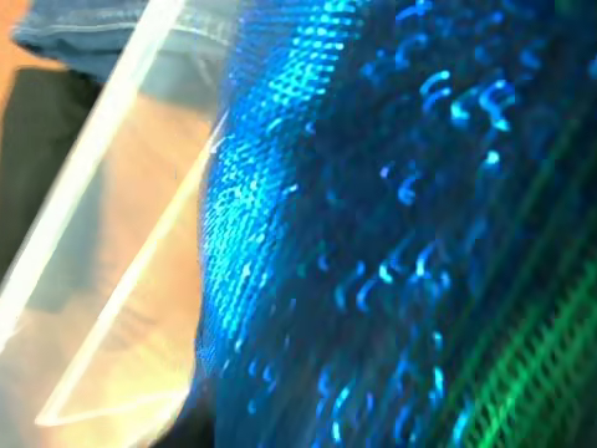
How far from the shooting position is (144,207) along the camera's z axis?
308 mm

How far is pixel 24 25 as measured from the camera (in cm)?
27.0

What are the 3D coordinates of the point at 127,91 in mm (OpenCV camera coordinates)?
(-50, -39, 119)

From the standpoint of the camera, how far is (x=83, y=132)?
0.322 metres

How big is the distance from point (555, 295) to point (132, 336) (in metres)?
0.305

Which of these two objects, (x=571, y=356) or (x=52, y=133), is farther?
(x=52, y=133)

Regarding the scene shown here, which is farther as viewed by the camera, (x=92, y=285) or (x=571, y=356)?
(x=92, y=285)

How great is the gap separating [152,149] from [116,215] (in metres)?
0.062

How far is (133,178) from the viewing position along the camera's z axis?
31.7 cm

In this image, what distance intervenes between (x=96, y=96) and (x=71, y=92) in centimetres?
1.8

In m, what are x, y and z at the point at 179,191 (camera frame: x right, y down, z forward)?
(-0.084, -0.023, 0.290)

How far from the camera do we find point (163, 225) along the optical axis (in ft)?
0.972

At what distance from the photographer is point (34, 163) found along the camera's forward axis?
1.064ft

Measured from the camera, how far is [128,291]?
0.310 meters

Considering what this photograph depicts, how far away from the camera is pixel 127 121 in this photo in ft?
1.064

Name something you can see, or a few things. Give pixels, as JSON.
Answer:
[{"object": "blurred blue cloth", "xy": [416, 187]}, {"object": "container wall", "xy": [106, 163]}]

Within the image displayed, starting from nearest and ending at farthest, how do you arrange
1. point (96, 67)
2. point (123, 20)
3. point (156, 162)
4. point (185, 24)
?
point (185, 24), point (123, 20), point (96, 67), point (156, 162)

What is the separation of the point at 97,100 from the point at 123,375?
0.219 meters
